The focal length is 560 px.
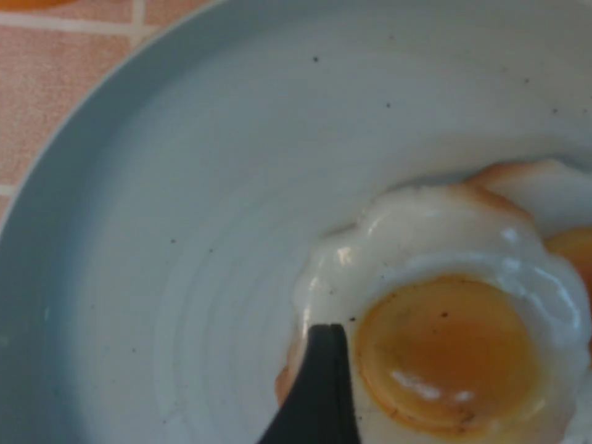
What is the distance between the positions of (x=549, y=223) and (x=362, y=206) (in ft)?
0.154

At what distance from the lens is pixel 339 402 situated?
0.301 feet

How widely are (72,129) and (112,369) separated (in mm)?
64

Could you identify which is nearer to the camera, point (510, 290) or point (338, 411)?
point (338, 411)

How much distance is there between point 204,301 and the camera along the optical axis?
14.7cm

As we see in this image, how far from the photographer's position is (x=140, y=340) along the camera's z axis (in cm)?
14.7

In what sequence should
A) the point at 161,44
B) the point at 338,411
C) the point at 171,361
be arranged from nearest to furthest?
the point at 338,411, the point at 161,44, the point at 171,361

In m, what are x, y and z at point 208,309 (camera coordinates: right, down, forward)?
(-0.023, 0.023, 0.148)

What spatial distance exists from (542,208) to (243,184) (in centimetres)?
7.6

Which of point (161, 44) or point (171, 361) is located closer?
point (161, 44)

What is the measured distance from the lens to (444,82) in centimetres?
14.5

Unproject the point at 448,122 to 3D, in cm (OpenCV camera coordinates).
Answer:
(3.9, -2.5, 14.6)

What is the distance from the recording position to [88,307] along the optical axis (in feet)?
0.470

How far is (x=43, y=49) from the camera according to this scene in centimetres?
13.8

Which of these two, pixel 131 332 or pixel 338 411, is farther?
pixel 131 332

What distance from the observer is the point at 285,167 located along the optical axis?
0.145 meters

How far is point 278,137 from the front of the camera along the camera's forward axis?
0.144 metres

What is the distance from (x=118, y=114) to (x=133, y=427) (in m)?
0.083

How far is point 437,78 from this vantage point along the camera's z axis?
0.145 metres

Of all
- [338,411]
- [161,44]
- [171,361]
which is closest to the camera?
[338,411]

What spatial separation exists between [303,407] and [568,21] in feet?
0.361

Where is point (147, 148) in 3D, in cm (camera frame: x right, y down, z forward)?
(-3.8, -1.9, 14.0)

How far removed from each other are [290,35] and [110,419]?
0.364 feet
